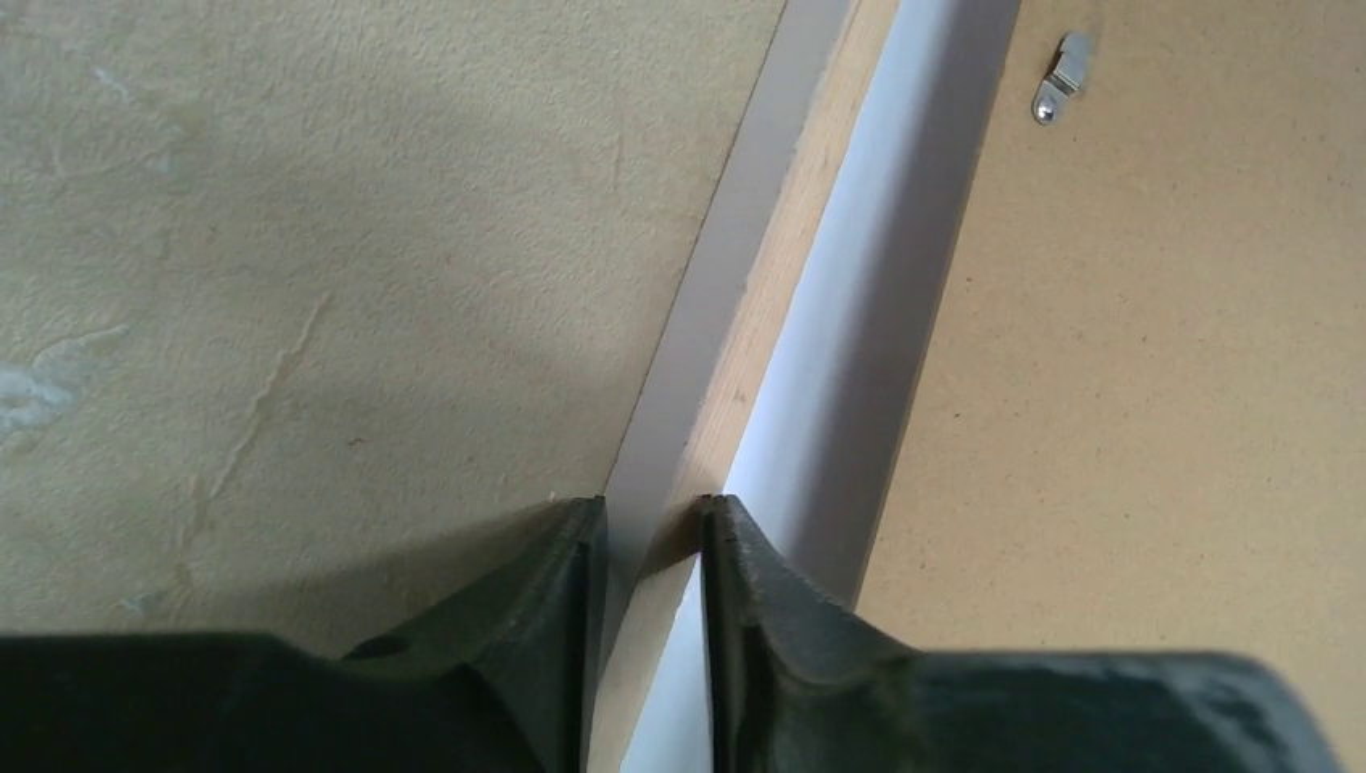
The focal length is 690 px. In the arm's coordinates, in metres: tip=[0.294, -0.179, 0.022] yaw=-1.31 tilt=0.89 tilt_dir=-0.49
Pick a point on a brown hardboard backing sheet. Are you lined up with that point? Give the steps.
Brown hardboard backing sheet: pixel (1126, 511)
Spot straight below the gripper: (657, 510)
Gap right in the picture ≈ 0.147 m
Gap up in the picture ≈ -0.025 m
Picture right, in the arm's axes = (cos(yaw), sin(yaw)) = (cos(-1.31), sin(-1.31)) = (0.258, -0.966)
Picture up, in the arm's axes = (-sin(yaw), cos(yaw)) = (0.966, 0.258)
Move = gap right * picture right + gap up * picture up = 0.147 * (0.258, -0.966) + (-0.025) * (0.966, 0.258) = (0.014, -0.148) m
Target = tip + move = (0.294, -0.179) + (0.014, -0.148) = (0.308, -0.327) m
Distance to move = sqrt(0.014^2 + (-0.148)^2) = 0.149 m
Lined up (within 0.02 m)? 0.149 >= 0.02, so no
